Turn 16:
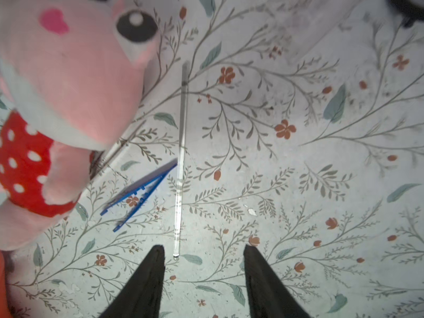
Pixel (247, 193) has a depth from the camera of 192 millimetres.
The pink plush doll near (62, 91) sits 103 millimetres from the camera.
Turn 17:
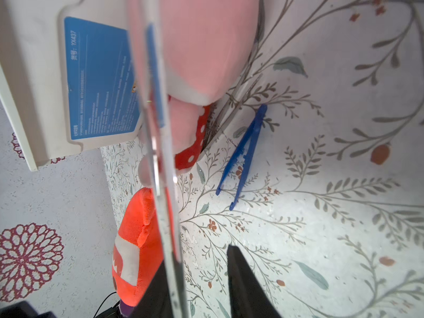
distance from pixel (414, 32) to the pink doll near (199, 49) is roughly 106 millimetres
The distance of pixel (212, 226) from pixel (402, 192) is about 180 millimetres.
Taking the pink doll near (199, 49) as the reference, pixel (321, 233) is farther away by 36 millimetres.
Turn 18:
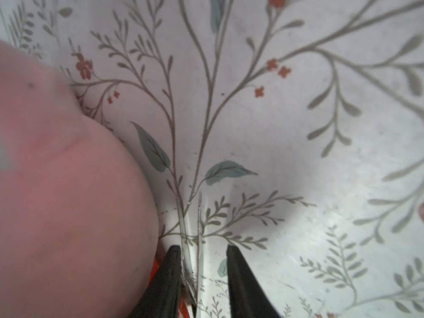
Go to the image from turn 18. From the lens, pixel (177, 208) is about 114 millimetres away.
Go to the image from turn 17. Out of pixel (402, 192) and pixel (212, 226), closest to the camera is pixel (402, 192).
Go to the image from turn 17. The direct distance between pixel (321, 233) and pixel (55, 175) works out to 831 millimetres.
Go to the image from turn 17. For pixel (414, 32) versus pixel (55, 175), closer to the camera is pixel (414, 32).
